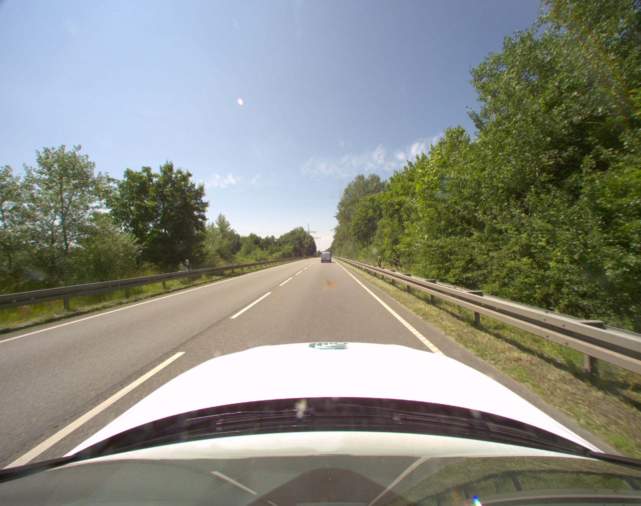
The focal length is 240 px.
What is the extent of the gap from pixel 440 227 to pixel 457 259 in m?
1.40

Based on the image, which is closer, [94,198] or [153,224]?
[94,198]

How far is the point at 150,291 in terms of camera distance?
9933 millimetres

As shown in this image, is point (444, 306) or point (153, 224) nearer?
point (444, 306)

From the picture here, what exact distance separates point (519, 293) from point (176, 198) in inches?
792

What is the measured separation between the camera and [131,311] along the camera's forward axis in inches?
262

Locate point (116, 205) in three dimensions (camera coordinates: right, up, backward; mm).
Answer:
(-15250, 3305, -17530)

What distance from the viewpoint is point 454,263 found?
8.07 meters

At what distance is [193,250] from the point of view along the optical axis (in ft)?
64.5

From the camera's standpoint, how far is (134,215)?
633 inches

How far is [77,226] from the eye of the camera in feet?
33.5

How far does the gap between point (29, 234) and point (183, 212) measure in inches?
336

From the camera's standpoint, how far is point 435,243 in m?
8.79

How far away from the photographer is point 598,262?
442 cm

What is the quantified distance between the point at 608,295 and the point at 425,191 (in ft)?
21.3

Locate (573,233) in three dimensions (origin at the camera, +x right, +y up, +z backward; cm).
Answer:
(496, 35, -479)

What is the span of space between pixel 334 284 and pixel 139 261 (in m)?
12.5

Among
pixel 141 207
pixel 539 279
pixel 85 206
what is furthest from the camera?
pixel 141 207

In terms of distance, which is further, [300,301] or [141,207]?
[141,207]

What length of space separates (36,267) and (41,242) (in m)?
1.31

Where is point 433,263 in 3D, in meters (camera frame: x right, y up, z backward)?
(4.72, -0.50, -10.38)

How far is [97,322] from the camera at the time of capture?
5.66 metres

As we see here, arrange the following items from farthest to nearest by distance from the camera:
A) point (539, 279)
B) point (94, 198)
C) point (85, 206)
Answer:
point (94, 198)
point (85, 206)
point (539, 279)
